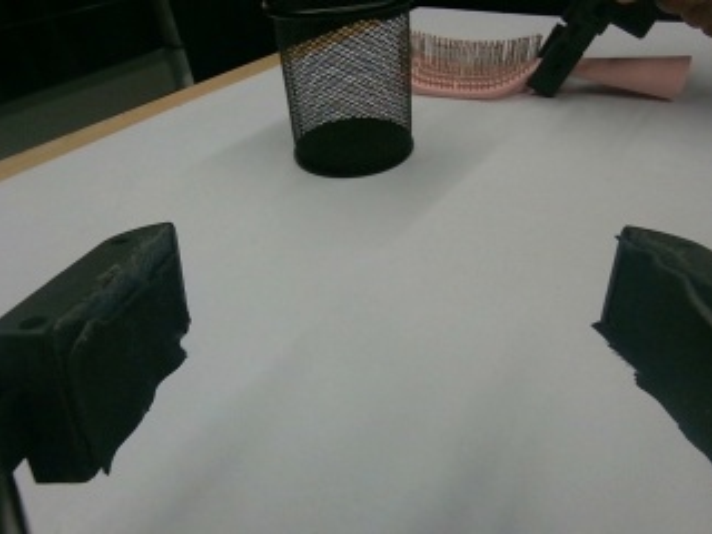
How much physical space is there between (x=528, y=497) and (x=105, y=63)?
1.940m

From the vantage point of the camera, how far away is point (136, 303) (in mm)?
80

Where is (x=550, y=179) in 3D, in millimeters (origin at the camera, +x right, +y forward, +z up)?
(117, 288, 53)

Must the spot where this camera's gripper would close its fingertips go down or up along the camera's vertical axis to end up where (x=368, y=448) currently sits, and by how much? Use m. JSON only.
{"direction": "down", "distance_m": 0.059}

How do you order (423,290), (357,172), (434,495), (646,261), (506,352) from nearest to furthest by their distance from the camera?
(646,261), (434,495), (506,352), (423,290), (357,172)

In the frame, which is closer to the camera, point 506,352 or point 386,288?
point 506,352

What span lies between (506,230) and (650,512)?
0.478ft

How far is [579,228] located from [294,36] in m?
0.184

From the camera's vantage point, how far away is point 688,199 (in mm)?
259

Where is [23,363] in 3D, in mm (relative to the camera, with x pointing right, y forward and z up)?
(-43, 63, -13)

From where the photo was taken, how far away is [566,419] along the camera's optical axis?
0.164 m

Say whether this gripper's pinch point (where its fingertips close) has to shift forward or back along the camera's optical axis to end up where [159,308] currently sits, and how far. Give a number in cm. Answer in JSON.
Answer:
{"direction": "back", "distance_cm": 2.5}

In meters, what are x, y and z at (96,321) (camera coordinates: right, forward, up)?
(-0.037, 0.070, -0.008)

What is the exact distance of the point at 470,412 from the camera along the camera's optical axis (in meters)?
0.170

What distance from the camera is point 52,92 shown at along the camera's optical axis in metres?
1.545

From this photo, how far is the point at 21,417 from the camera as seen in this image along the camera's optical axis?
64 millimetres

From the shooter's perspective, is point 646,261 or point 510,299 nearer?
point 646,261

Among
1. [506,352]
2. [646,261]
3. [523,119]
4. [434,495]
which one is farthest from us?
[523,119]

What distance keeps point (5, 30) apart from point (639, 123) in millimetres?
1775

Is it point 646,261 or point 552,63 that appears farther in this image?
point 552,63

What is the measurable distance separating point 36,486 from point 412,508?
0.126 metres

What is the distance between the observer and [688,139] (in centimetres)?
31.2

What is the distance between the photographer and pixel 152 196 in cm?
31.6

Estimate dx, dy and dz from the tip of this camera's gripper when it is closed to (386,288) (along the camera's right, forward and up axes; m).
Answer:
(0.003, 0.114, -0.008)

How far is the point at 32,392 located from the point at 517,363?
0.161 metres

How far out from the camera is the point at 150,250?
0.281 ft

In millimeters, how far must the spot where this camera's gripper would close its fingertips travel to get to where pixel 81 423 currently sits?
69
